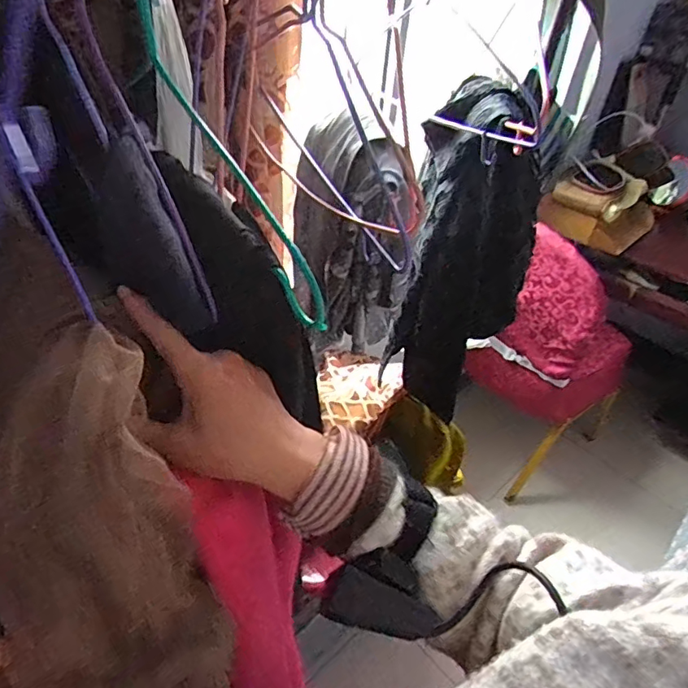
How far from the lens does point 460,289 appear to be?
803 millimetres

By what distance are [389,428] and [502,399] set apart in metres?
0.678

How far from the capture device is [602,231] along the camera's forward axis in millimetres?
1754

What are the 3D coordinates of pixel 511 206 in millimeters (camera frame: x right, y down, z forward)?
(226, -185, 698)

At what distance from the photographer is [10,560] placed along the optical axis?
0.237 metres

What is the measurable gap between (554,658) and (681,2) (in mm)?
1745

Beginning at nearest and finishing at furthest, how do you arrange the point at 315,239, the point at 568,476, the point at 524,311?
the point at 315,239
the point at 524,311
the point at 568,476

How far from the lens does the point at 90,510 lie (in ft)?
0.847

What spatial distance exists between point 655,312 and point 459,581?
1925 millimetres

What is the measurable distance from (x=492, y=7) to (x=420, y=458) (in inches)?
35.15

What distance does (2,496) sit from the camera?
0.241 meters

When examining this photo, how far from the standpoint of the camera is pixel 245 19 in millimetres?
560

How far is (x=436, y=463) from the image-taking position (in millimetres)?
1207

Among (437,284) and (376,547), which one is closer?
(376,547)

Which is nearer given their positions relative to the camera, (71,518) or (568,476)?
(71,518)

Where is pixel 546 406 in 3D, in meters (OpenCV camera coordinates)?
(0.665, 0.204, 1.696)

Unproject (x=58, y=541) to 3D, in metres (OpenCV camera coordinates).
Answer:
(-0.137, 0.095, 0.249)

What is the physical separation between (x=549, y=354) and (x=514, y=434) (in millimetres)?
435

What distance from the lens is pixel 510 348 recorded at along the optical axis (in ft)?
5.130

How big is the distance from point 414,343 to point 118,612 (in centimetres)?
68.9

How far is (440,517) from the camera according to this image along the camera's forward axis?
0.362 m

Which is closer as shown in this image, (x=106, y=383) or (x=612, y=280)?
(x=106, y=383)

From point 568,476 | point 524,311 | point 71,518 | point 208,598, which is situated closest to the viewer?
point 71,518
